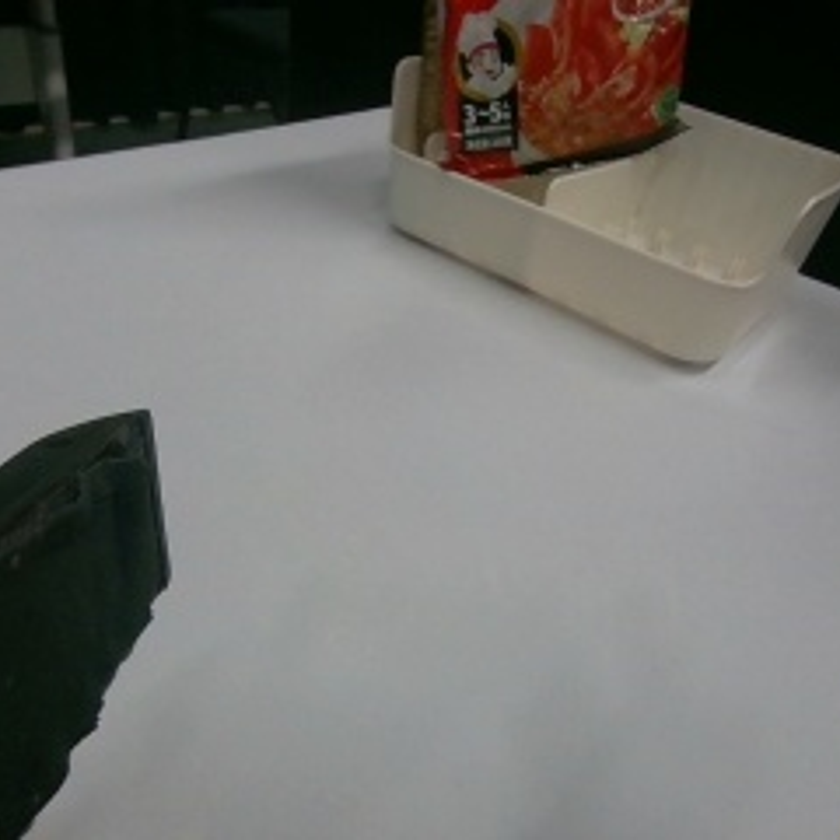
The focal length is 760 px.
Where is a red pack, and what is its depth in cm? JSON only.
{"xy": [561, 78], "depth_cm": 40.0}
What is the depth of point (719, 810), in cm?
19.8
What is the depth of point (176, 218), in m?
0.423
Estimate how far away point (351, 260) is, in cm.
41.8
